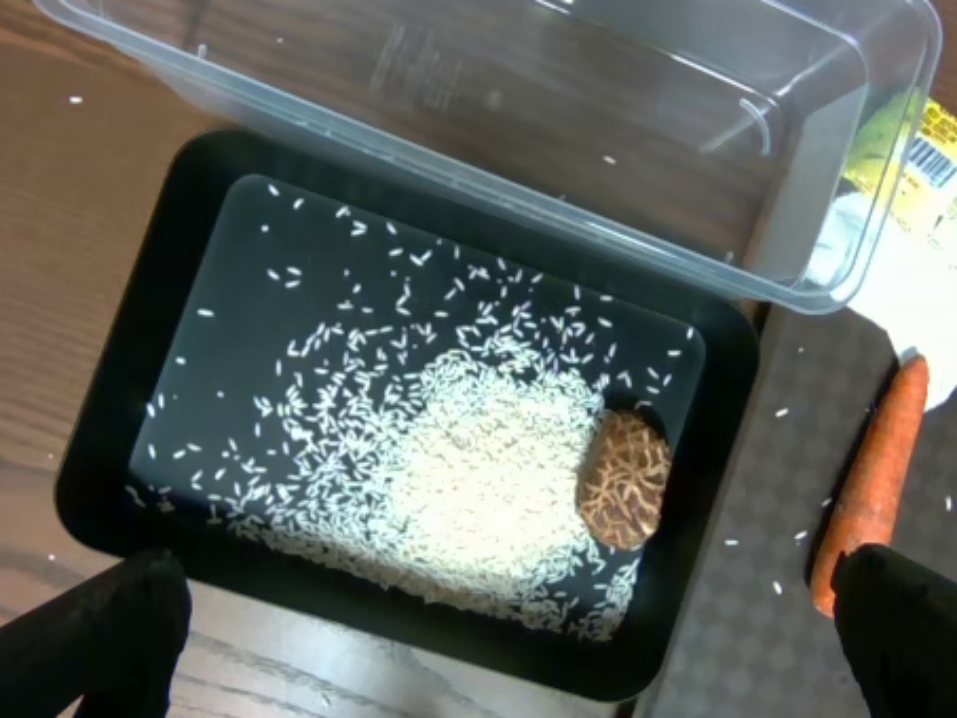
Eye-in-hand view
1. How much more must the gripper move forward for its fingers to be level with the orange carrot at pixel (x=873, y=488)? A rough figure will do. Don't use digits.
Twenty centimetres.
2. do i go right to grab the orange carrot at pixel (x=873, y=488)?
Yes.
